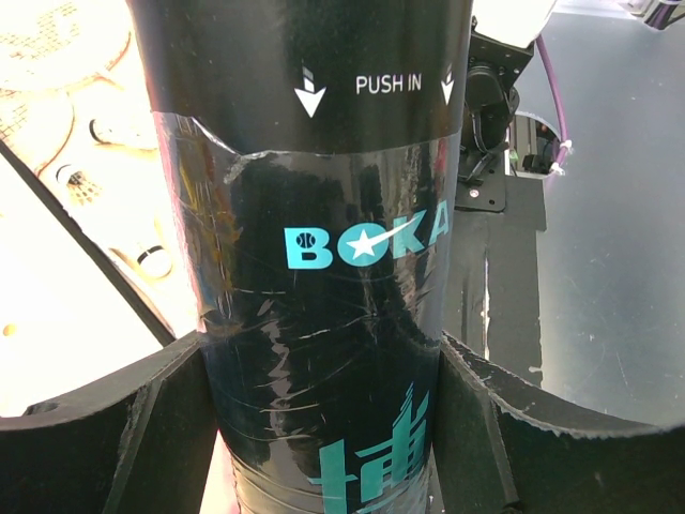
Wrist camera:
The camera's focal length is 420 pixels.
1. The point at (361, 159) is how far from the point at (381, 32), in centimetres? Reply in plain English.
I get 1.9 cm.
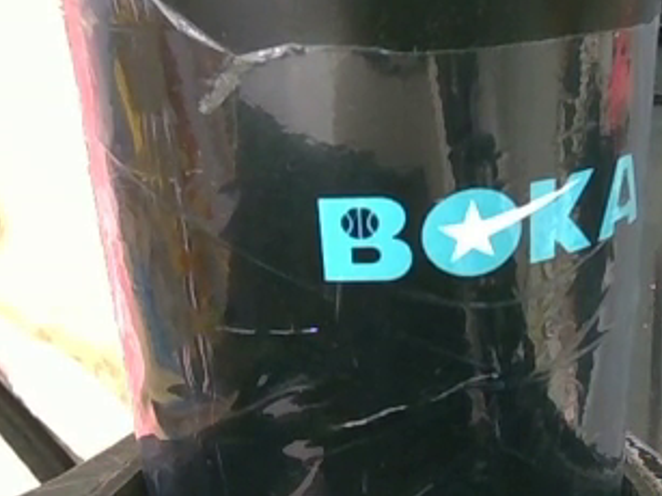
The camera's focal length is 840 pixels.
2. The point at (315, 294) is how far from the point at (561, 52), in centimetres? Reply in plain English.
I get 3.0 cm.
